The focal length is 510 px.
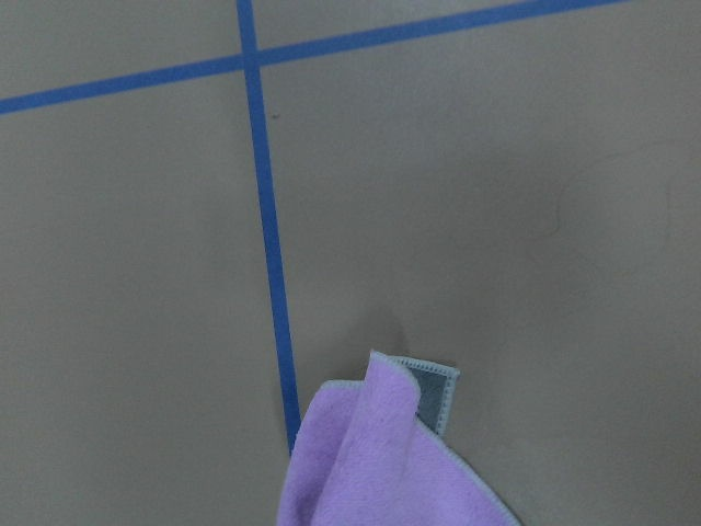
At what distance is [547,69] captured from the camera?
0.956ft

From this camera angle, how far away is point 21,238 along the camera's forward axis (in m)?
0.34

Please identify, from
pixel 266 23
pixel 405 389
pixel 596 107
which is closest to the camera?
pixel 405 389

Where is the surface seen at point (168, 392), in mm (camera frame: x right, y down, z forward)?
(-118, 85, 326)

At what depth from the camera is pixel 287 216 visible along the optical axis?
314 mm

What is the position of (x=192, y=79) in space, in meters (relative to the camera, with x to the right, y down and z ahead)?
(-0.101, -0.115, 0.320)

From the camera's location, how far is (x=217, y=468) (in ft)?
1.06

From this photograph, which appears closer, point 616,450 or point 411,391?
point 411,391

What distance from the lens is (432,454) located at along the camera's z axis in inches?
11.62

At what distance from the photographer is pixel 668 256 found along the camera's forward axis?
28.5 cm

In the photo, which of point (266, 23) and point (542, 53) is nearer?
point (542, 53)

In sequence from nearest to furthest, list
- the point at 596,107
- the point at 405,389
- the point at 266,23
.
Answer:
1. the point at 405,389
2. the point at 596,107
3. the point at 266,23

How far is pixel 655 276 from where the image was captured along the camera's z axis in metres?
0.29

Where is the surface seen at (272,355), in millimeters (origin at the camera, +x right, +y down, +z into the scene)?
(-50, 59, 317)

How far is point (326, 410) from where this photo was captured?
0.29 m

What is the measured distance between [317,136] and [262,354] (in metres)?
0.14

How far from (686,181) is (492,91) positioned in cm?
11.9

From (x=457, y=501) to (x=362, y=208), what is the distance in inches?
7.16

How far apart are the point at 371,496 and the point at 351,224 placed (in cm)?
15.1

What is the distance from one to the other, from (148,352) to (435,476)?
19.5 cm

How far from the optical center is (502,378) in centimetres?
29.9

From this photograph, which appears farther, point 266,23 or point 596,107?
point 266,23

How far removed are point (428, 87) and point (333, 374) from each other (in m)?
0.18
